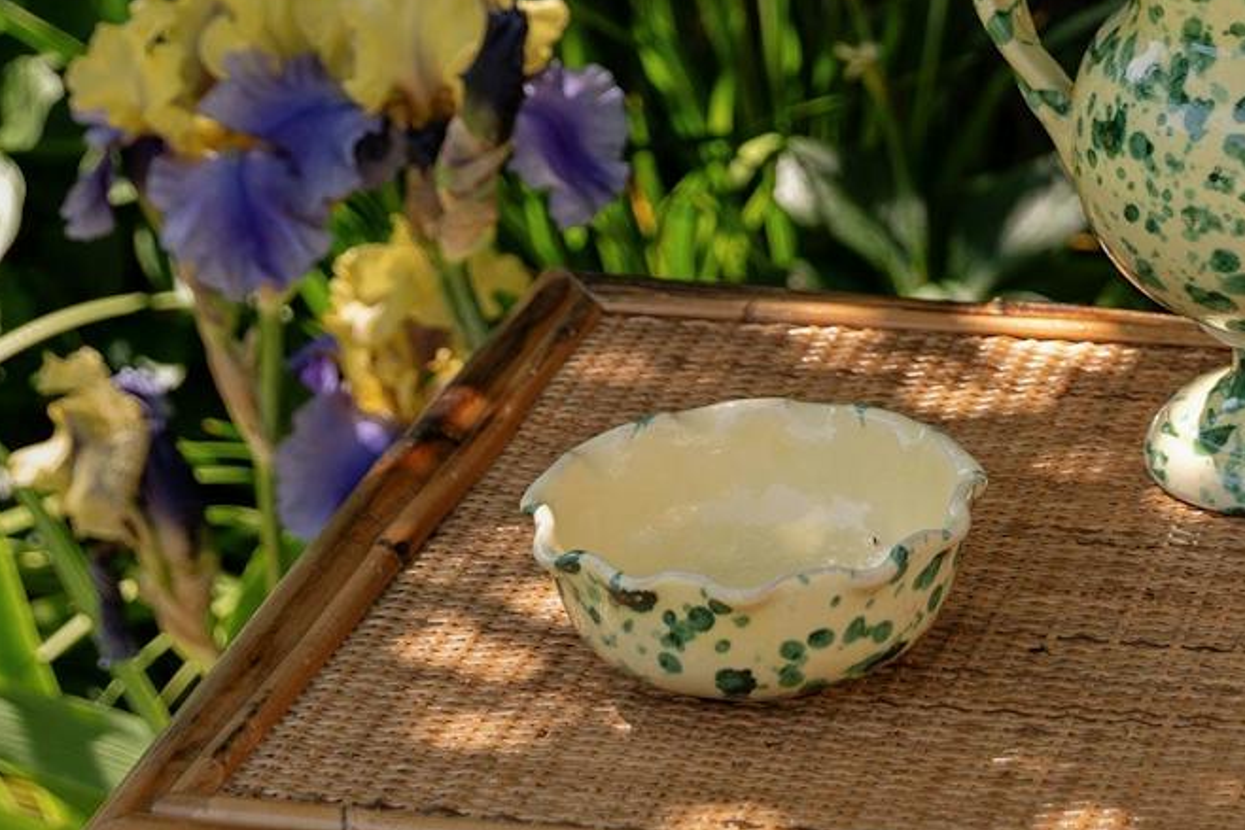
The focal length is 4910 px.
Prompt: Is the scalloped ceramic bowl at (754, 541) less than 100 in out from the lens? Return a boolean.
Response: True

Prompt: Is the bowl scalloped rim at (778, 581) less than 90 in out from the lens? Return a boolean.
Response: True

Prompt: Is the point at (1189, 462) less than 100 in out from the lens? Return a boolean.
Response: True

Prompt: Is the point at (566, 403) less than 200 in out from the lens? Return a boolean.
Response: True

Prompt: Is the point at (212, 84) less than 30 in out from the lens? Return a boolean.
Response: False

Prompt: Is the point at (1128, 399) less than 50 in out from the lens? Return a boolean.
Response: False

